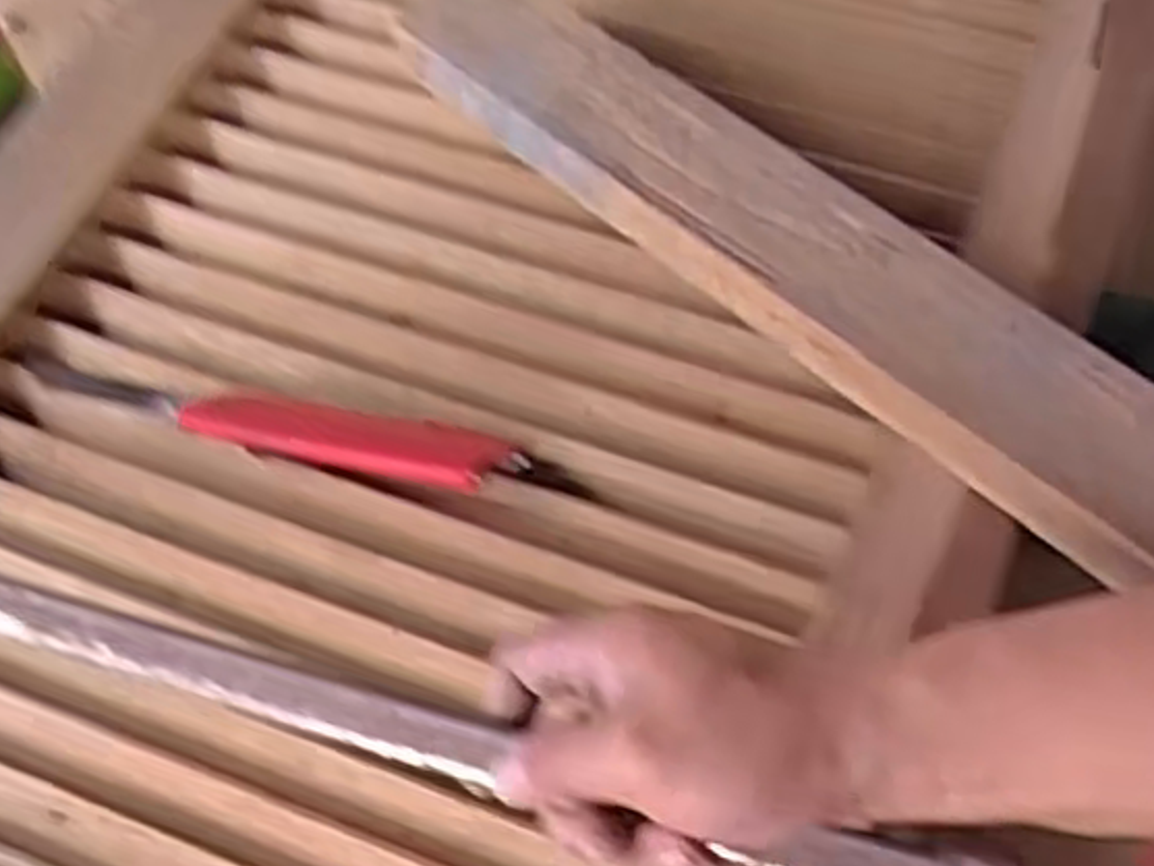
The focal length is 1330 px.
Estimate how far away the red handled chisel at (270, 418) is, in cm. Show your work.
Edges: (45, 386), (567, 476)
Actual span ≈ 21.7 cm
Apparent span = √((567 - 45)² + (476 - 386)²) = 530 px
Depth = focal length × actual span / apparent span = 1330 × 21.7 / 530 = 54.5 cm
